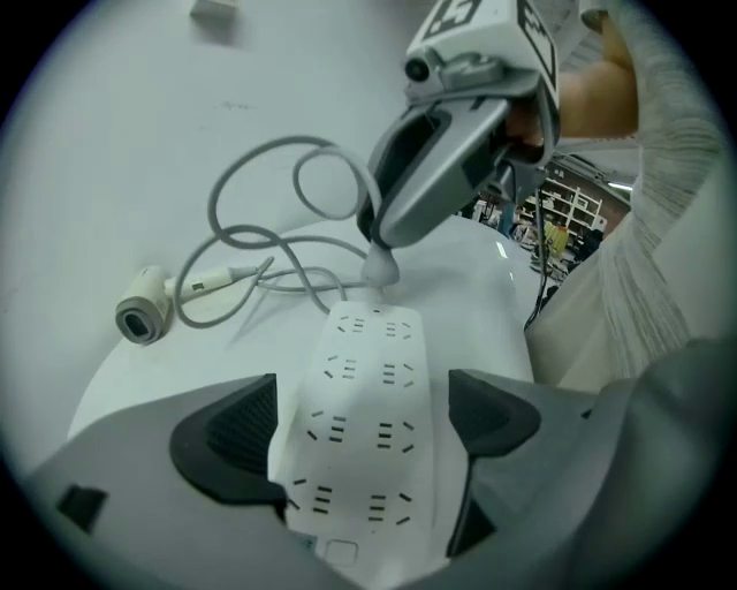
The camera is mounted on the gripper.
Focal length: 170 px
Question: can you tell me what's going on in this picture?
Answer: a white power strip with a looping grey cord lies on a white surface between the jaws of a gripper, while a person holds a second gripper near the cord end of the strip.

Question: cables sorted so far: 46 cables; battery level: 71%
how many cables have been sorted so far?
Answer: 46 cables have been sorted so far.

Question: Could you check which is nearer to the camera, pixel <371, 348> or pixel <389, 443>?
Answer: Pixel <389, 443>.

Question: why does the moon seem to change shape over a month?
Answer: as the moon orbits earth, we see different amounts of its sunlit side.

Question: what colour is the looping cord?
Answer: light grey

